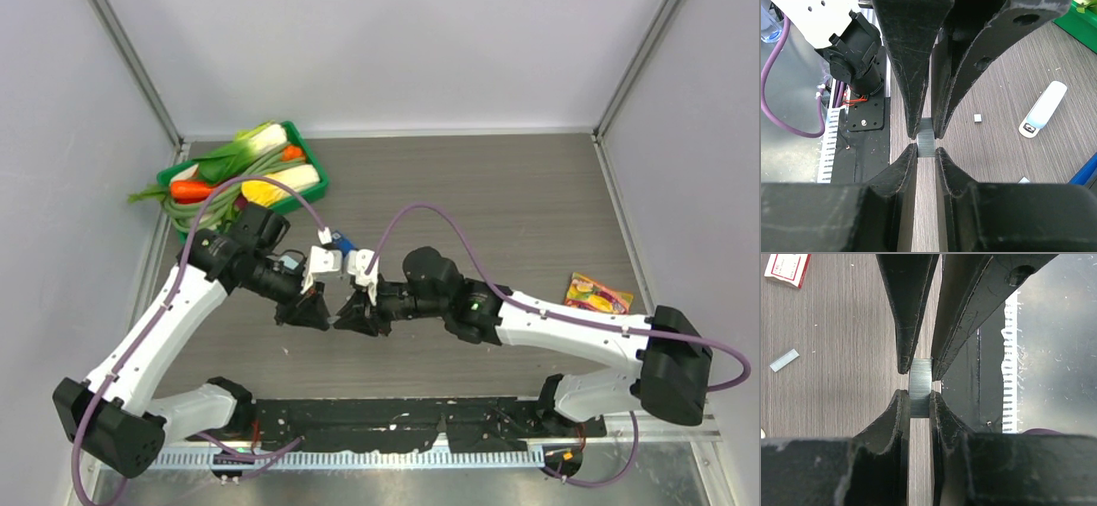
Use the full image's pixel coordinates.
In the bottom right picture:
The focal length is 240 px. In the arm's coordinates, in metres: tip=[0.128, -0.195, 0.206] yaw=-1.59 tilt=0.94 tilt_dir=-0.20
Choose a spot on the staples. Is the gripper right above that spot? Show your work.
Staples: pixel (921, 384)
Where the gripper would land: (918, 397)
Offset right in the image ≈ -0.001 m
Offset up in the image ≈ 0.009 m
Image right, in the arm's axes = (cos(yaw), sin(yaw)) = (cos(-1.59), sin(-1.59)) = (-0.019, -1.000)
Image up, in the arm's axes = (-sin(yaw), cos(yaw)) = (1.000, -0.019)
Move = offset right · image right + offset up · image up = -0.001 · (-0.019, -1.000) + 0.009 · (1.000, -0.019) = (0.009, 0.001) m
Goal = tip + move = (0.128, -0.195) + (0.009, 0.001) = (0.137, -0.194) m
Length of the move = √(0.009² + 0.001²) = 0.009 m
Lined up (within 0.02 m)? 0.009 < 0.02, so yes
